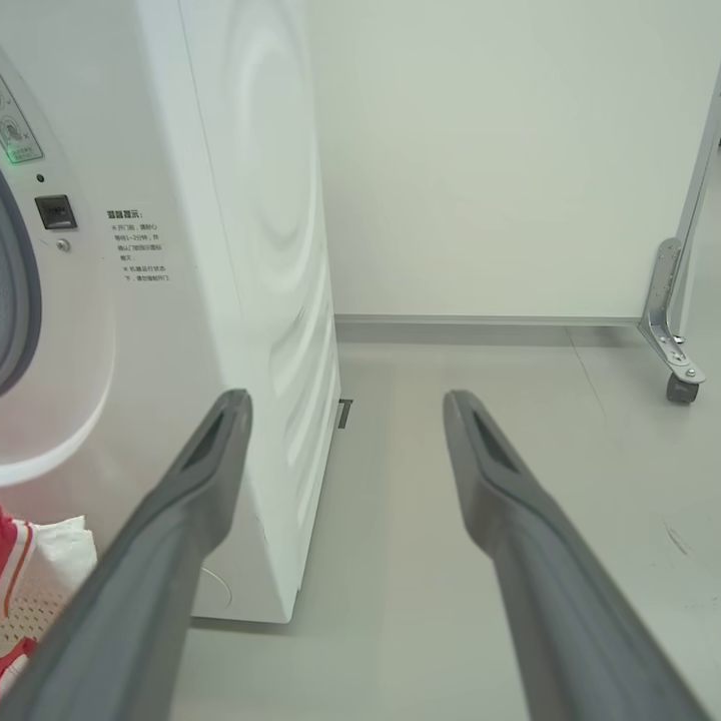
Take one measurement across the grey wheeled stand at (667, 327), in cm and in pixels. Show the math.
Actual size ≈ 25.8 cm
Endpoints: (656, 259), (680, 403)
Size in the image = sqrt((680 - 656)^2 + (403 - 259)^2) = 146 px
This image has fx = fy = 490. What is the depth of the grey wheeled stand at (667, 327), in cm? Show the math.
Depth = focal length * actual size / size in the image = 490 * 25.8 / 146 = 86.6 cm
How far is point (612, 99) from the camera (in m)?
0.728
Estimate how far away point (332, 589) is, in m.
0.599
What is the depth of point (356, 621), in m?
0.562
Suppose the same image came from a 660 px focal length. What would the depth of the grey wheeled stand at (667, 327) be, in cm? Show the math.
Depth = focal length * actual size / size in the image = 660 * 25.8 / 146 = 116.6 cm
